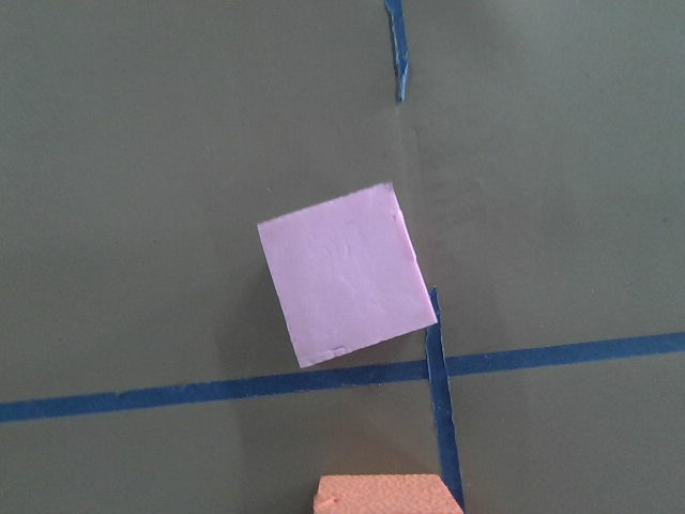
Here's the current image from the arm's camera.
how far apart point (61, 150) and point (41, 212)
Measure in inches.
1.4 inches
From this vantage point, how far off is point (41, 212)? Measure in inches.
10.6 inches
How far is point (361, 74) from point (33, 203)? Measure in inches.
7.6 inches
